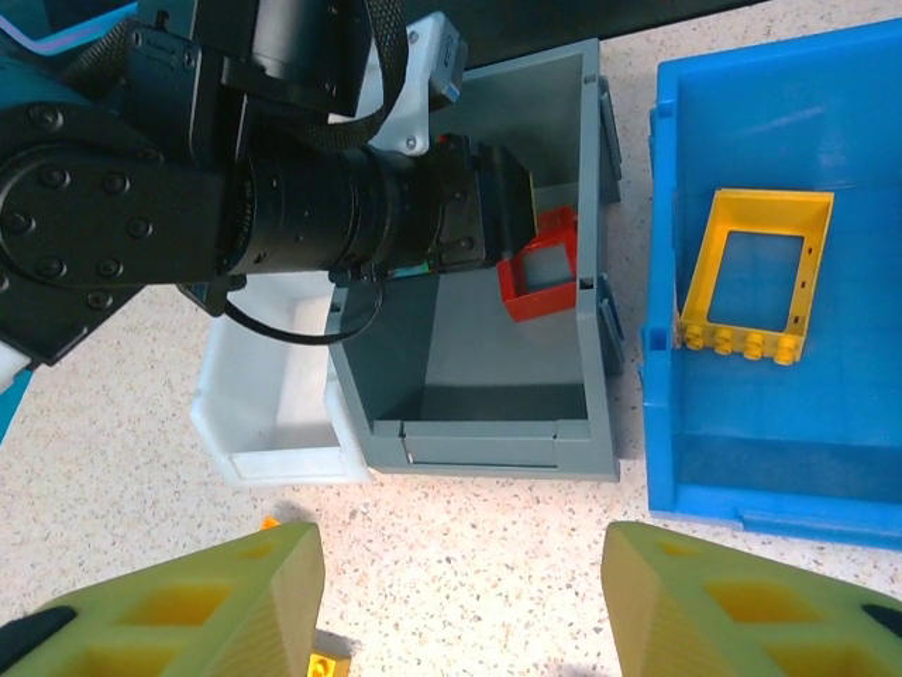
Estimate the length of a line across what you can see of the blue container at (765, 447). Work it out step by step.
Real size ≈ 24.9 cm
Edges: (772, 44), (772, 532)
Apparent size = 532 - 44 = 488 px
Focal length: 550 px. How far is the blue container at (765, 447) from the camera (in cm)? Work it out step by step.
Distance from the camera = focal length × real size / apparent size = 550 × 24.9 / 488 = 28.1 cm
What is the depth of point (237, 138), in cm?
17.0
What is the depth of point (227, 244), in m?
0.179
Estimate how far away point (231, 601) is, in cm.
6.5
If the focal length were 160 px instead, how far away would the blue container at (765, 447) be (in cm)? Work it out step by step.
Distance from the camera = focal length × real size / apparent size = 160 × 24.9 / 488 = 8.2 cm
